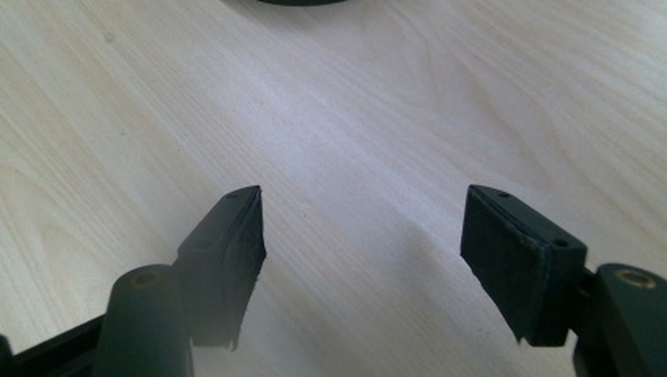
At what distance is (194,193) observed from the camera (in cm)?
15.3

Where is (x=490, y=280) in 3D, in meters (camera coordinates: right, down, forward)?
(0.041, 0.024, 0.089)

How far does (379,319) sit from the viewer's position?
0.446ft

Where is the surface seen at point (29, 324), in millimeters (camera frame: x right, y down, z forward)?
(-130, 59, 146)

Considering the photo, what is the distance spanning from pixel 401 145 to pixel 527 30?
8.3 centimetres

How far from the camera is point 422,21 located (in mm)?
165

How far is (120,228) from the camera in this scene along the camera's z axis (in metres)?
0.15

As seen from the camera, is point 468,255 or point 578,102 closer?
point 468,255

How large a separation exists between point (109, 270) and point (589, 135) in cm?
21.6

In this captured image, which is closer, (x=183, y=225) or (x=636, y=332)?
(x=636, y=332)

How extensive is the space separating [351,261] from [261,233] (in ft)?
0.16

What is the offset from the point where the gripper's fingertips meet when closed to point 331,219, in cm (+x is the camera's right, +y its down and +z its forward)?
(-1.0, 0.7, 3.4)

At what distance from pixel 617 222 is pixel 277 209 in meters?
0.14

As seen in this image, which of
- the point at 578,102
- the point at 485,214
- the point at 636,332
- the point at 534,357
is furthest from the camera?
the point at 578,102

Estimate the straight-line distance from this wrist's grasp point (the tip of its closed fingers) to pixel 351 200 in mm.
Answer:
35

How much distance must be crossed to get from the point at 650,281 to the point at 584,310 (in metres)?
0.01

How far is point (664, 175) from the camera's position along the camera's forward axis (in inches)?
5.49

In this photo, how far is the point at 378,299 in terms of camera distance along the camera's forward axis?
0.14 m

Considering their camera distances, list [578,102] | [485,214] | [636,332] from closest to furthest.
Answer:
[636,332]
[485,214]
[578,102]

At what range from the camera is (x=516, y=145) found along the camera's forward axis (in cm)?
14.7

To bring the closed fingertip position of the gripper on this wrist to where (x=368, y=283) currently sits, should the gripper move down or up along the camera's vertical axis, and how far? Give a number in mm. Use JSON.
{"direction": "down", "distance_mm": 32}

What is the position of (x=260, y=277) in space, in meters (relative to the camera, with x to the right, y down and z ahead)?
(-0.030, 0.037, 0.143)

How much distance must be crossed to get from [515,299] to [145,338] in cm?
7.5

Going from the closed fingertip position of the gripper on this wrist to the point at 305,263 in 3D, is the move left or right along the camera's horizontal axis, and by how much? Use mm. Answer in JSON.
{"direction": "left", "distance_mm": 20}

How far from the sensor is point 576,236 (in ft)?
0.45

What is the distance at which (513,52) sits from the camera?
158mm

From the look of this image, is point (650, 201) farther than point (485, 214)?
Yes
